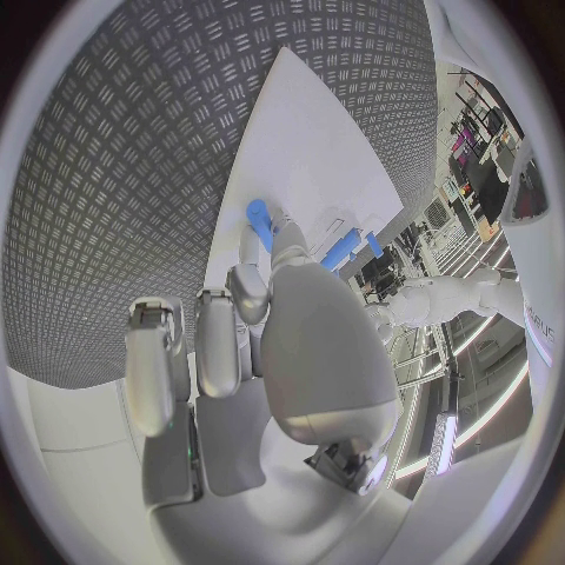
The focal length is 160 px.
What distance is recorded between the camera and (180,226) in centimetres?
9.5

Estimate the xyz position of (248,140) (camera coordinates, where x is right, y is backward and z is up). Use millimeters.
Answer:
(-15, -72, 61)

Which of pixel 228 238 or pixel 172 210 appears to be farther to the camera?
pixel 228 238

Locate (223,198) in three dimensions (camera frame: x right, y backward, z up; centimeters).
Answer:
(-3.6, -9.7, 4.5)

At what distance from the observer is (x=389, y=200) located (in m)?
0.221

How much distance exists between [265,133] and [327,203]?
0.095m

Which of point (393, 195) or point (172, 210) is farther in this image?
point (393, 195)

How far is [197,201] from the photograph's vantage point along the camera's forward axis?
0.290 feet

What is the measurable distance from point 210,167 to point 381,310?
0.480 metres

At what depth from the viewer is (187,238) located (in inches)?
4.21

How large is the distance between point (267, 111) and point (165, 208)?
74 millimetres

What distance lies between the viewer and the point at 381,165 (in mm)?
137

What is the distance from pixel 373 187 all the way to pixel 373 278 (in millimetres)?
1989

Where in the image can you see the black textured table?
(131, 154)

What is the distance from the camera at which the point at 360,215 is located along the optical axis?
0.207 metres

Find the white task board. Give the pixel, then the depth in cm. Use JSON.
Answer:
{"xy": [312, 143], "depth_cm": 8.9}

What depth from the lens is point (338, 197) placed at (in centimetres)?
14.8

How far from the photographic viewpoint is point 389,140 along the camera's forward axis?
0.110 meters

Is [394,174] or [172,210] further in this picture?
[394,174]
